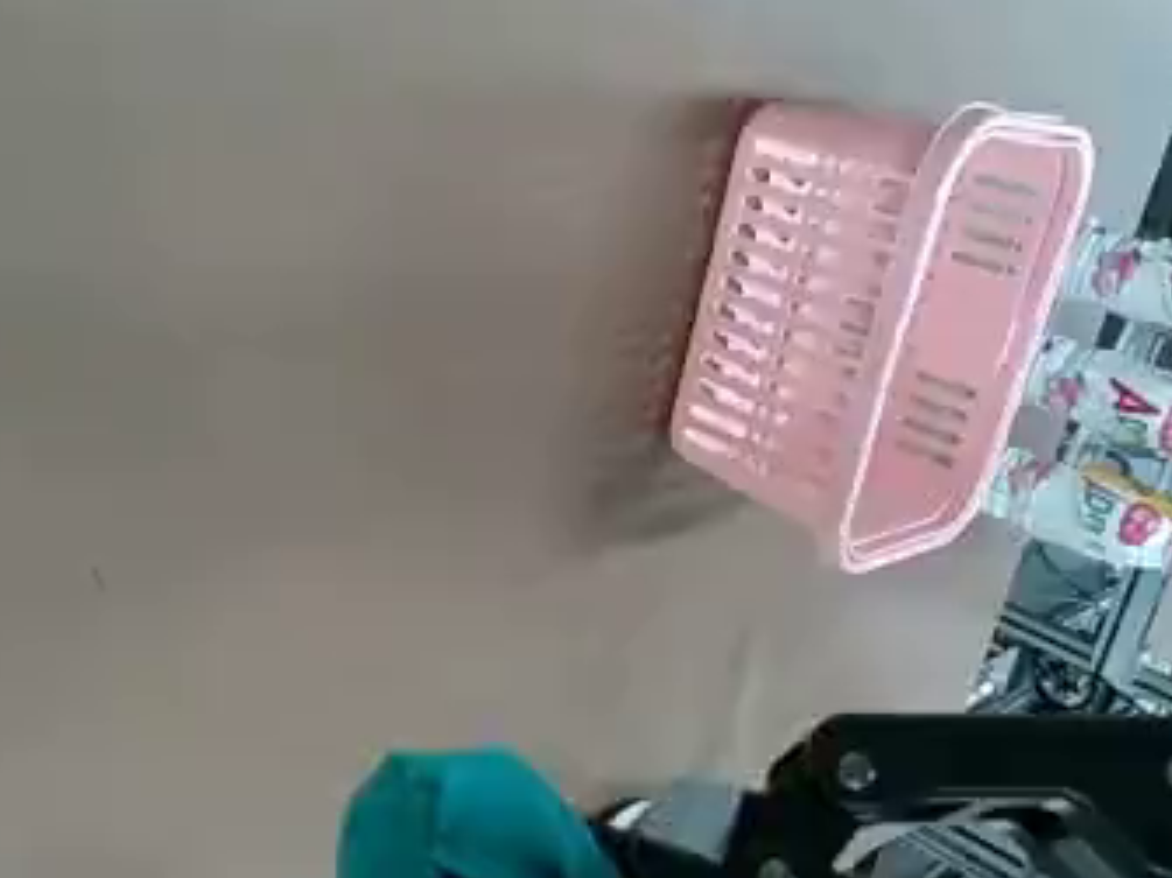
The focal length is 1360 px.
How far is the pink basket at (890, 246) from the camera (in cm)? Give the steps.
Actual span ≈ 23.9 cm
Edge pixels: (822, 538), (923, 124)
Apparent span = √((923 − 822)² + (538 − 124)²) = 426 px
Distance from the camera = focal length × actual span ÷ apparent span = 1360 × 23.9 ÷ 426 = 76.3 cm
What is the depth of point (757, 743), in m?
1.18
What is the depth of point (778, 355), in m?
0.81
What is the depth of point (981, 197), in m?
0.85
